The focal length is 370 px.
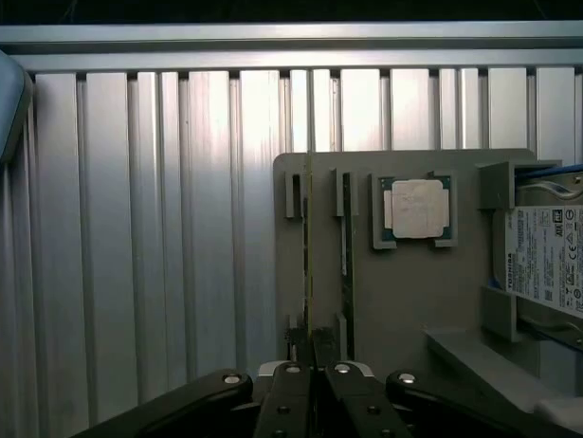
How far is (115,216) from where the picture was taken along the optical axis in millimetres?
290

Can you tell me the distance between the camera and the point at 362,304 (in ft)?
0.95

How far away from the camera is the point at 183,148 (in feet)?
0.96

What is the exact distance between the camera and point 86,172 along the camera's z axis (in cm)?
29.0

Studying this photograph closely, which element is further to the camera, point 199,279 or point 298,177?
point 199,279

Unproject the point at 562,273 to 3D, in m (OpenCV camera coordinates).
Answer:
(0.156, 0.031, 0.213)

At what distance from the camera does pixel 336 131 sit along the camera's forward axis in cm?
29.5

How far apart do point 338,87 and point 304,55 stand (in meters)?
0.04

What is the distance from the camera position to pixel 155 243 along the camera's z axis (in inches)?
11.50

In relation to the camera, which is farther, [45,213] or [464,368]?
[45,213]

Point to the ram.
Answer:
(308, 246)

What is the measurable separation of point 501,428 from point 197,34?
306 millimetres

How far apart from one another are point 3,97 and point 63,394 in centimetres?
22.8

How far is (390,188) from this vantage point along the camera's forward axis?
277 mm

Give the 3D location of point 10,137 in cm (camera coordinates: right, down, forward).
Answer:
(-20.2, -5.8, 26.5)

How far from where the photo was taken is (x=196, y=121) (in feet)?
0.96

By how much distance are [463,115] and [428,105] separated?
0.03 m
